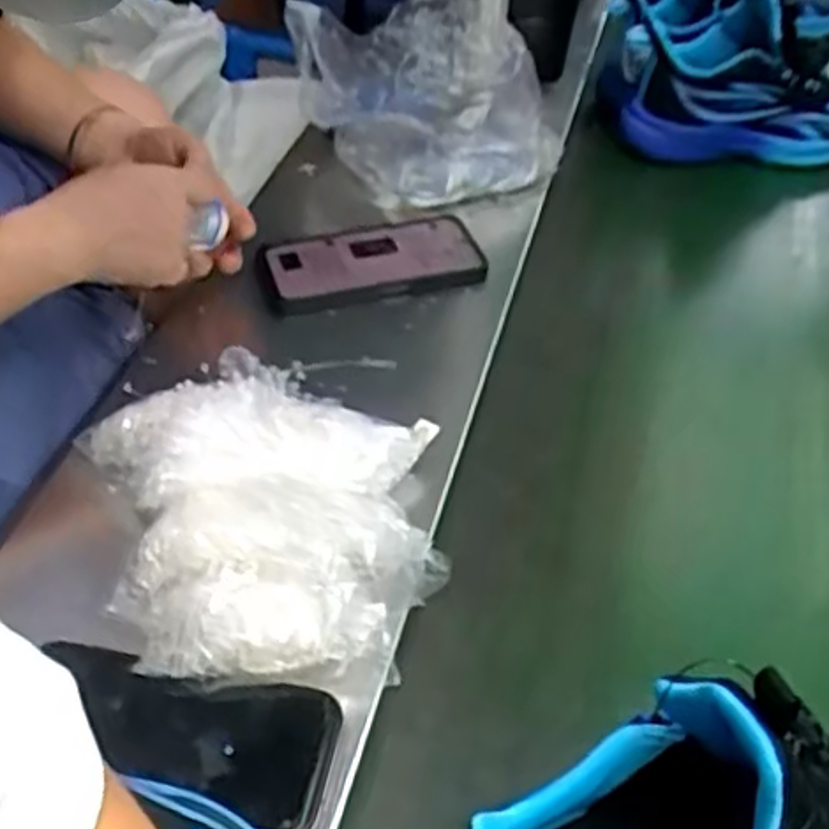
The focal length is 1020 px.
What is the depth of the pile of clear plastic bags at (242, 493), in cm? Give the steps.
Edge pixels: (83, 438), (435, 438)
Physical span: about 19.3 cm
Span in pixels = 435 - 83 = 352 px
Depth = focal length * physical span / span in pixels = 1020 * 19.3 / 352 = 55.9 cm
